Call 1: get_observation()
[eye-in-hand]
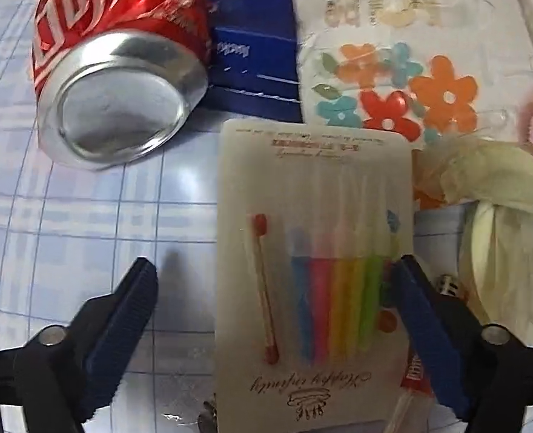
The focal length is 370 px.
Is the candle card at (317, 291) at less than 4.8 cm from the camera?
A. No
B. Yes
A.

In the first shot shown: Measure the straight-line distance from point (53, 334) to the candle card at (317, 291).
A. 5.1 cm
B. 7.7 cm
B.

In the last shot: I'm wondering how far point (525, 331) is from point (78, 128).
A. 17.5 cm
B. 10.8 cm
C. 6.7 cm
A.

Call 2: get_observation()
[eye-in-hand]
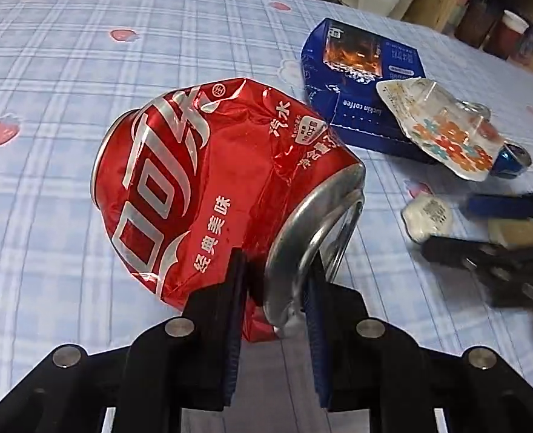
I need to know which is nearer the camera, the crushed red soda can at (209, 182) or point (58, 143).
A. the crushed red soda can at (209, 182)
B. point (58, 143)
A.

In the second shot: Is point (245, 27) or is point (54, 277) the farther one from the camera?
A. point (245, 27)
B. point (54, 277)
A.

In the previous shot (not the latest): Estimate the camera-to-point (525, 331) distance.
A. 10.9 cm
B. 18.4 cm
A.

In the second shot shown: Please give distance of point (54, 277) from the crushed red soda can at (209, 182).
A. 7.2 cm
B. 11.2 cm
B.

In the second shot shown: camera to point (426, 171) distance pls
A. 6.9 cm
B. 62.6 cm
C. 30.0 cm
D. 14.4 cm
C.

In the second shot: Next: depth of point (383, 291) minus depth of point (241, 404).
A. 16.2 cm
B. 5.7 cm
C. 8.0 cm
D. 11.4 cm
B.

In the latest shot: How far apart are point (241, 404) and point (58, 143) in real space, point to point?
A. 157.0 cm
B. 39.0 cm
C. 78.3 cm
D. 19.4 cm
D.

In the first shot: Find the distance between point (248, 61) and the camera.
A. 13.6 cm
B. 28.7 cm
A.

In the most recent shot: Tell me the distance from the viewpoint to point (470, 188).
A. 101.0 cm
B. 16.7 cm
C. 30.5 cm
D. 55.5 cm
C.

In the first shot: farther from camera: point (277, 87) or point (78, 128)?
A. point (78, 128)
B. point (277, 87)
B.

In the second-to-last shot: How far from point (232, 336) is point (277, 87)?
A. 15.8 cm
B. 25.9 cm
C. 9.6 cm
C.

